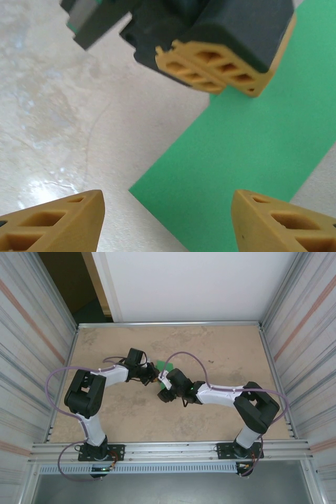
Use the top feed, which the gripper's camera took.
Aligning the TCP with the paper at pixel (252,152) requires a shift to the right.
